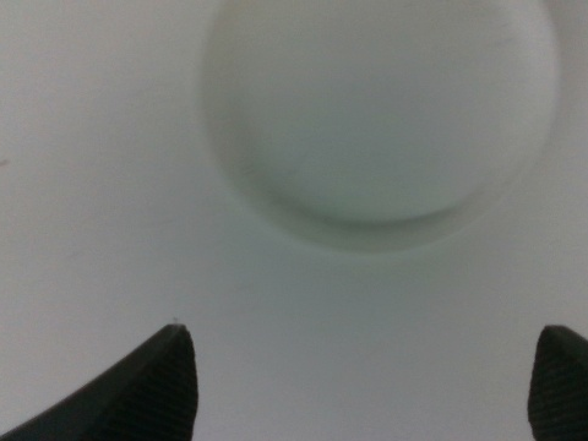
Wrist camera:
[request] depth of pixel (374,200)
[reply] ~28.8 cm
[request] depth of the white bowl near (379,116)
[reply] ~29.2 cm
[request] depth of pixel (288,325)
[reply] ~28.6 cm
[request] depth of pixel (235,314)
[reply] ~28.9 cm
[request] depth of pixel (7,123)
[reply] ~31.4 cm
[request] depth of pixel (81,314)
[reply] ~29.5 cm
